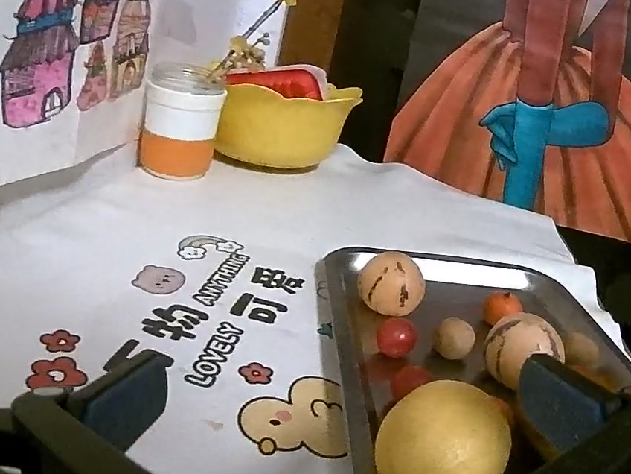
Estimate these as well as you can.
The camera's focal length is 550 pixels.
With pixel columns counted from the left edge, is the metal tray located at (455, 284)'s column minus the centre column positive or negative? positive
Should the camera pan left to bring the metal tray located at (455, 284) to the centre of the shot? no
